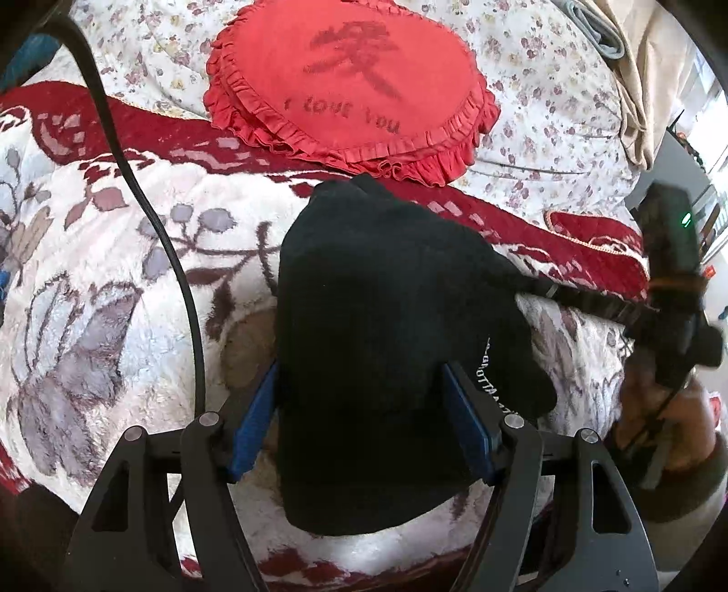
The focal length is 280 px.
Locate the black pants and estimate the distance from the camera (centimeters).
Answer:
[382, 328], 12.2 centimeters

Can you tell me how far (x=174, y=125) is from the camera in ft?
0.811

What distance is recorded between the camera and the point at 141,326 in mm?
125

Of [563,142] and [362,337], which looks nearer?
[362,337]

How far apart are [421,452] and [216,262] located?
16.0 centimetres

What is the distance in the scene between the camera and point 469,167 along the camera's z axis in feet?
1.468

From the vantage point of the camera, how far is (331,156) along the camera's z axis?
27.6 cm

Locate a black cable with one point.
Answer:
[150, 210]

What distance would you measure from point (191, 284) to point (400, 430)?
143 millimetres

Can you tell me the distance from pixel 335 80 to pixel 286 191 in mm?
154

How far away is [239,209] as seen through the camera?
19.1 cm

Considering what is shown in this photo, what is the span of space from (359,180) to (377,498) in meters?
0.219

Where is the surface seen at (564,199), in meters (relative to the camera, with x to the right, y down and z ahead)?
(0.490, -0.236, 0.511)

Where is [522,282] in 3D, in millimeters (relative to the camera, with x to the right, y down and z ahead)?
(115, -11, 176)

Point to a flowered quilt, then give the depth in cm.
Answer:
[560,114], 43.2 cm

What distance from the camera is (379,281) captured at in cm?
13.0

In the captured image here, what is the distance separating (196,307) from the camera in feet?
0.473

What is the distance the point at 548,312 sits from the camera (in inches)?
10.22

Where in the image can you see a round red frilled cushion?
[351, 87]

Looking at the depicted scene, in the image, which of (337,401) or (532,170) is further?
(532,170)

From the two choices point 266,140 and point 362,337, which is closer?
point 362,337
